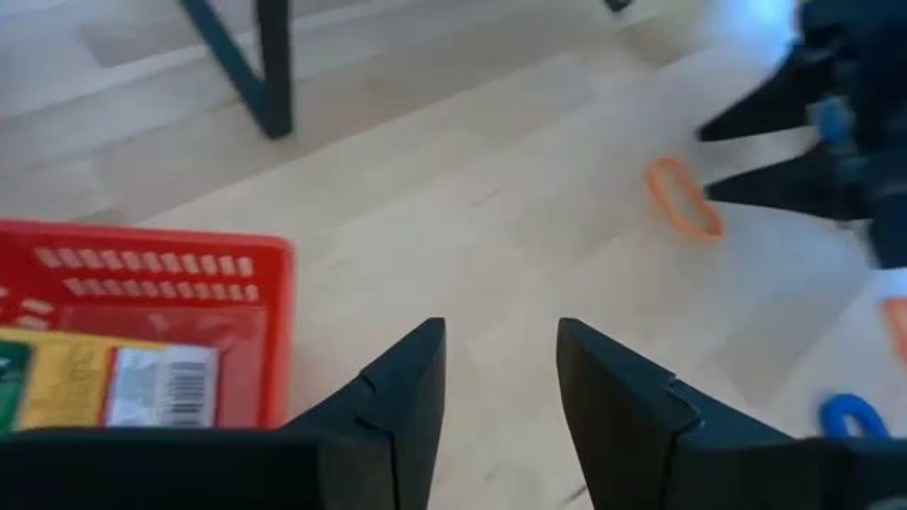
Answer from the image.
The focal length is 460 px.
| the red plastic bin at (165, 285) sideways distance from gripper | left by 14 centimeters |
| the red plastic bin at (165, 285) axial distance ahead of gripper | 9 centimeters |
